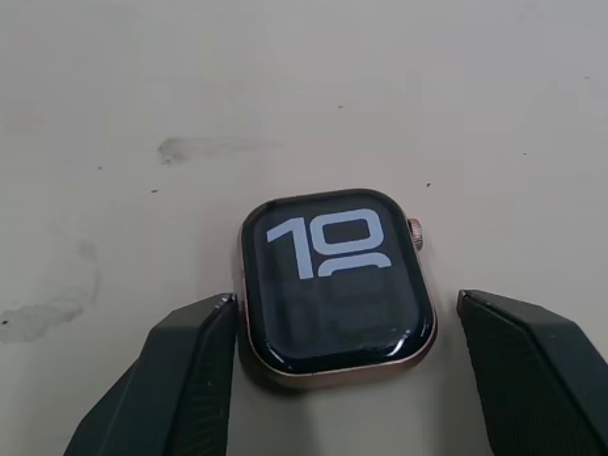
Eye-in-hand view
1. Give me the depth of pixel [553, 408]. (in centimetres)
6.5 cm.
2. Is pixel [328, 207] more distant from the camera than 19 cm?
No.
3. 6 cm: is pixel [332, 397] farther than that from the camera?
Yes.
